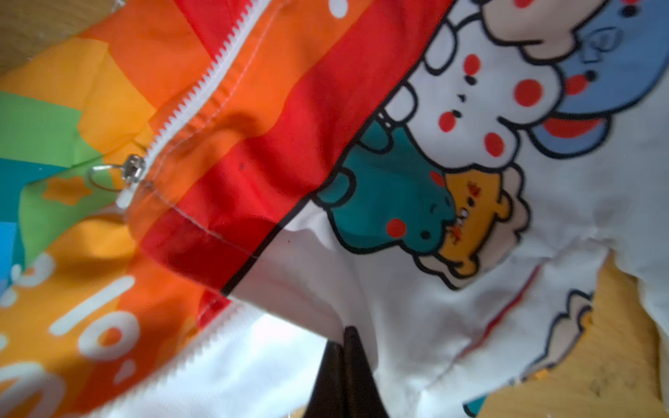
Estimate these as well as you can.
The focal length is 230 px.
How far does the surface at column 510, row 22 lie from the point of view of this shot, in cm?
Estimated at 11.8 centimetres.
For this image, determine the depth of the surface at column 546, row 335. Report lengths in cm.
Maybe 11.9 centimetres.
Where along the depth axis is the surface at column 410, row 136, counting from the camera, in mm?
About 126 millimetres from the camera.
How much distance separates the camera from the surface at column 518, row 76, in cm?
I'd estimate 12.0 centimetres.
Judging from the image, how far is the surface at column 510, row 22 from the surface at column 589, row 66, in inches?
roughly 1.6 inches
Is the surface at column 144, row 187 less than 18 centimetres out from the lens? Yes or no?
Yes.
